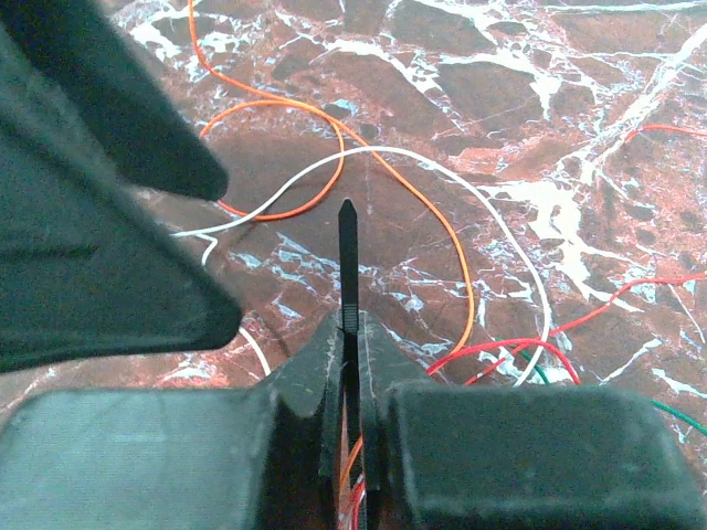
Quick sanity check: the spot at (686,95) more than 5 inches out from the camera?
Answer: yep
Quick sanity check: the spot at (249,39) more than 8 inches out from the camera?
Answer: yep
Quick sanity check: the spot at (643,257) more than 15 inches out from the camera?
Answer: nope
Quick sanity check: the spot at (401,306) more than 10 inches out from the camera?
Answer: nope
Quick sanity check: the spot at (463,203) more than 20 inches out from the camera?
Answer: nope
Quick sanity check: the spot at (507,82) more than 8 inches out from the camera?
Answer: yep
